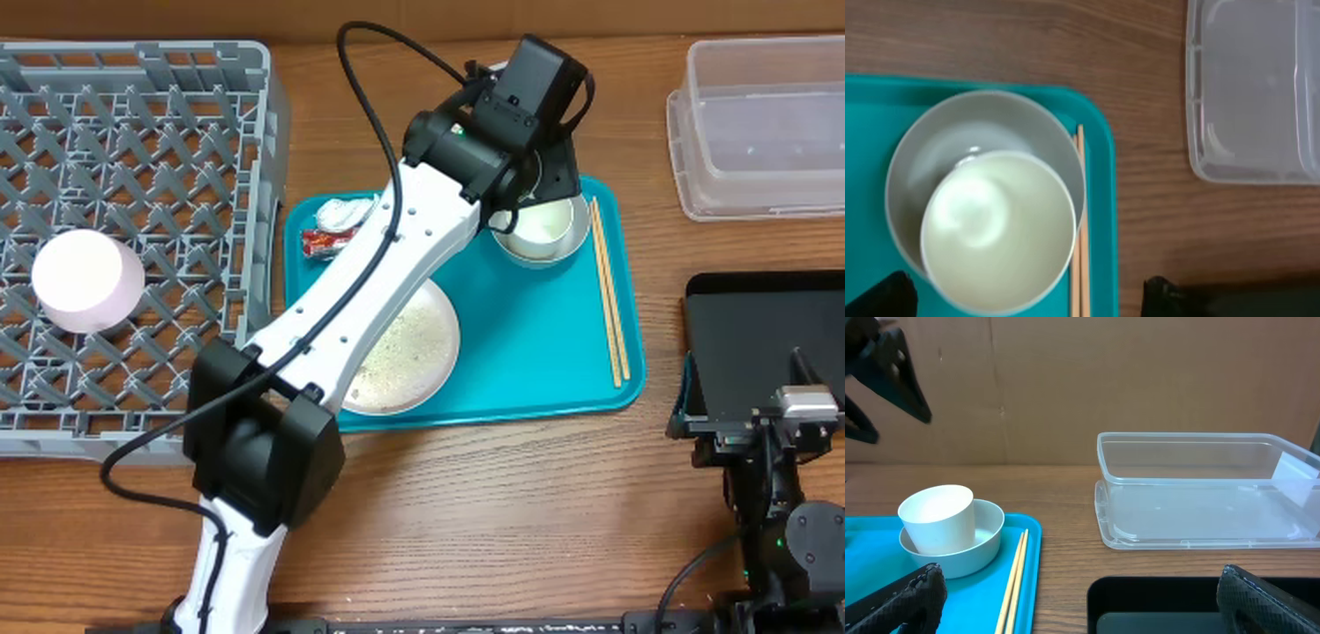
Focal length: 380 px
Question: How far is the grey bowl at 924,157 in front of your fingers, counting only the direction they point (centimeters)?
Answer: Roughly 13.4 cm ahead of the tips.

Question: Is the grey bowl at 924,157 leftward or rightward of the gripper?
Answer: Left.

